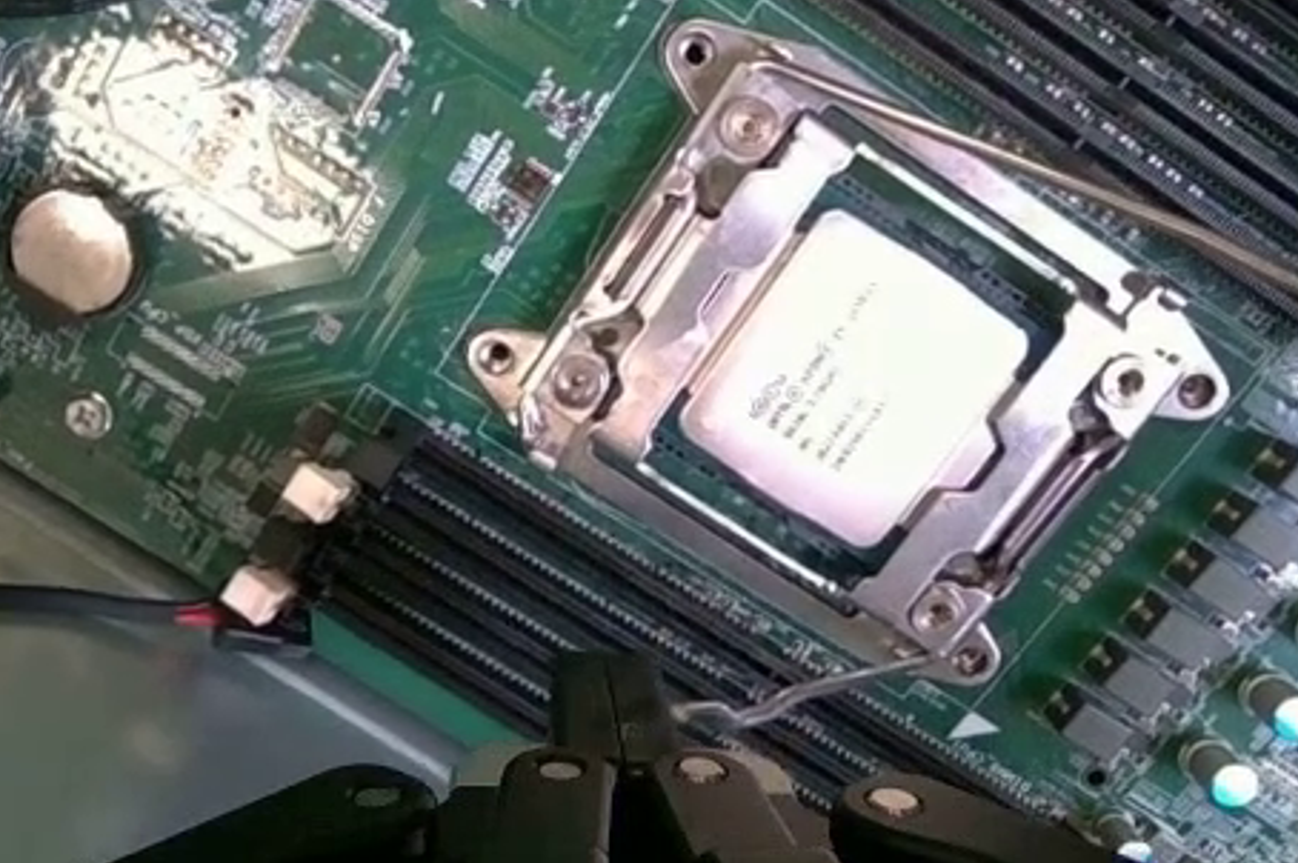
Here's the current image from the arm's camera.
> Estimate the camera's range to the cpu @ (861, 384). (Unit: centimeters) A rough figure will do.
17 cm or so.
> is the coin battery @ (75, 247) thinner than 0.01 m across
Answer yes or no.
no
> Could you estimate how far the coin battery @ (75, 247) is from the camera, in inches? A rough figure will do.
Approximately 7 in.
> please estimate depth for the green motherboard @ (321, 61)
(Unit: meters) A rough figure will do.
The camera is 0.17 m from the green motherboard @ (321, 61).
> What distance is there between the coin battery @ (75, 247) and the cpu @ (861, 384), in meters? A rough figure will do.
It comes to 0.12 m.
